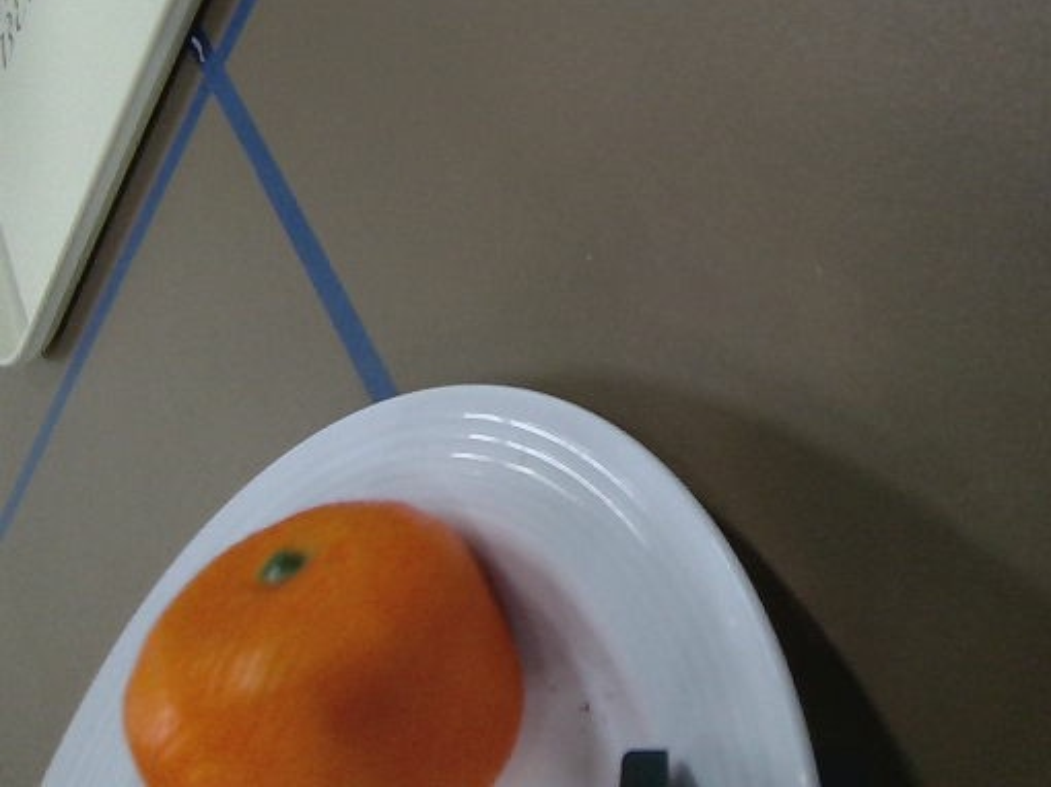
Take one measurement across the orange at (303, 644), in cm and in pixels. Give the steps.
True size ≈ 6.4 cm
Edge pixels: (145, 644), (512, 644)
Size in the image = 512 - 145 = 367 px
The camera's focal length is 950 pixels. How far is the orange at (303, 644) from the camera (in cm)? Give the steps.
Distance from the camera = focal length * true size / size in the image = 950 * 6.4 / 367 = 16.6 cm
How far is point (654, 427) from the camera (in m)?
0.201
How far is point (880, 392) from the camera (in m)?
0.169
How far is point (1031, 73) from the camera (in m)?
0.159
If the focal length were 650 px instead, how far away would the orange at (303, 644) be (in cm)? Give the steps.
Distance from the camera = focal length * true size / size in the image = 650 * 6.4 / 367 = 11.3 cm
